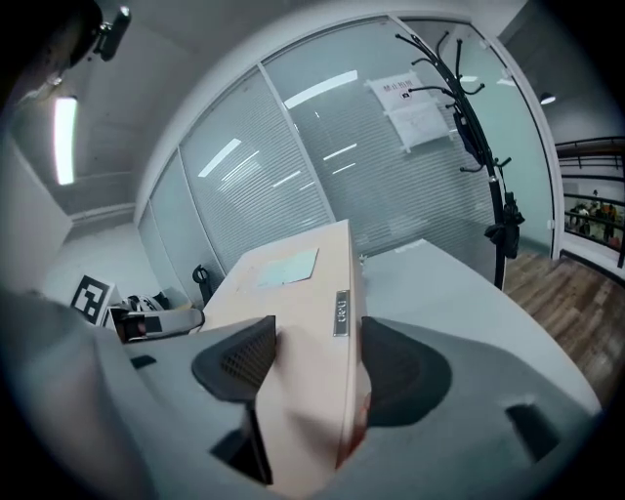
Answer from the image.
Would you say the spot at (385, 154) or the spot at (425, 288) is farther from the camera?
The spot at (385, 154).
Which has more distance from the camera: the spot at (358, 181) or the spot at (430, 296)?
The spot at (358, 181).
Would you say the spot at (318, 139) sits under 410 mm away from the camera? (yes/no)
No.
Which has the larger depth value, the spot at (406, 256) or the spot at (235, 172)?
The spot at (235, 172).
I want to know how far the spot at (425, 288) is from the spot at (430, 296).
Approximately 42 mm.
I need the actual distance from the spot at (358, 181) to the spot at (318, 139), not the on-screen one.
Approximately 334 mm.
